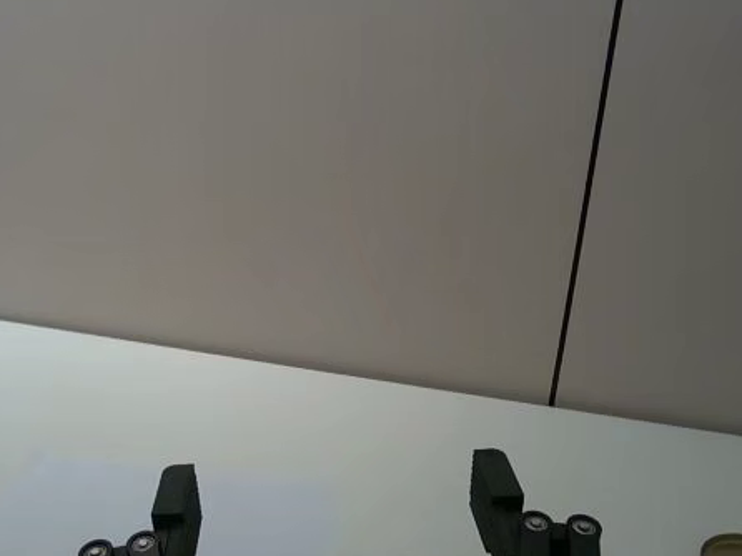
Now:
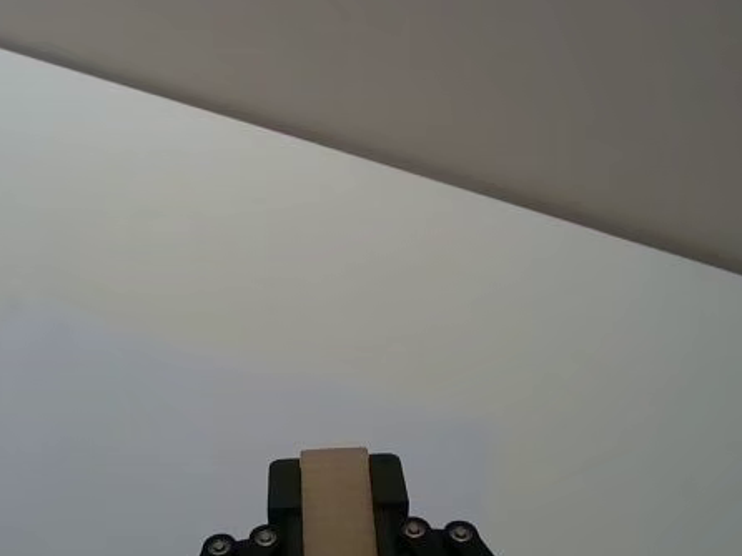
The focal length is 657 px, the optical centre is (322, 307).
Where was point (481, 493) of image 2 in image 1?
[331, 521]
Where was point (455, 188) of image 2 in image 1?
[314, 365]
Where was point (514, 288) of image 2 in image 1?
[353, 414]
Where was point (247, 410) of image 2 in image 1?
hidden
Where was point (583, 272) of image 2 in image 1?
[398, 401]
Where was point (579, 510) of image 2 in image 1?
[394, 523]
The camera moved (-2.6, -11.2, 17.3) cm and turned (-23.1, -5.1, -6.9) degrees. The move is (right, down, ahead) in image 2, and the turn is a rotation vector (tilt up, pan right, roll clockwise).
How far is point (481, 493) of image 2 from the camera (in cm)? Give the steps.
Match in image 1: (331, 521)
Lens distortion: small
Without the rotation = (331, 521) rotated by (23.1, 5.1, 6.9) degrees = (380, 253)
Shift in y = 253 - 493 = -240 px
Pixels from centre = 253 - 307 = -54 px
Depth = (focal length * move down - pixels from centre * move ahead) / shift = (657 * (-11.2) - (-54) * 17.3) / (-240) = (-7358.4 - (-934.2)) / (-240) = -6424.2 / (-240) = 26.8 cm
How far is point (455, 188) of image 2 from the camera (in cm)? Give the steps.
Match in image 1: (314, 365)
Lens distortion: small
Without the rotation = (314, 365) rotated by (23.1, 5.1, 6.9) degrees = (384, 95)
Shift in y = 95 - 188 = -93 px
Pixels from centre = 95 - 307 = -212 px
Depth = (focal length * move down - pixels from centre * move ahead) / shift = (657 * (-11.2) - (-212) * 17.3) / (-93) = (-7358.4 - (-3667.6)) / (-93) = -3690.8 / (-93) = 39.7 cm
